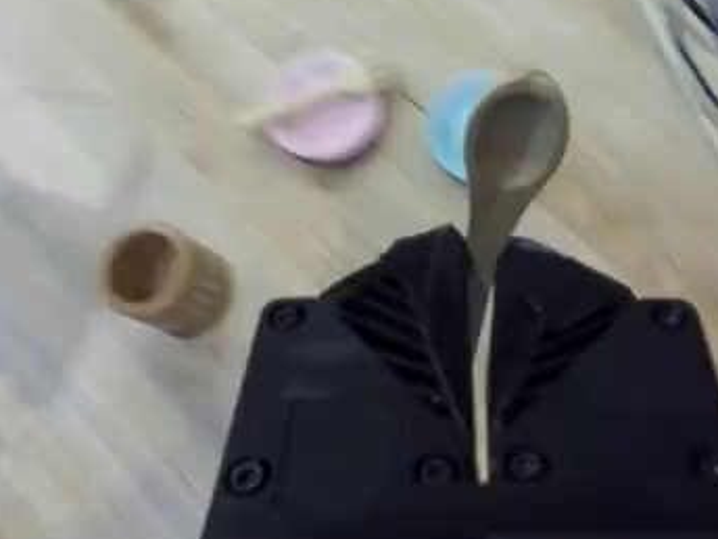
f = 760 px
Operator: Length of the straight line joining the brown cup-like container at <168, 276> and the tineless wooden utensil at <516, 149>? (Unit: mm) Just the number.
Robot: 375
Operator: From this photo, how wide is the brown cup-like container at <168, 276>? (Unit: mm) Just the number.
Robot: 55
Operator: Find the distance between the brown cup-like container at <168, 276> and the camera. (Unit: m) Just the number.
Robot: 0.494
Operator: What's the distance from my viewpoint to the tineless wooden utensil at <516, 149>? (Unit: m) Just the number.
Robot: 0.188
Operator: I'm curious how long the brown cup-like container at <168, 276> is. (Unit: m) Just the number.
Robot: 0.080
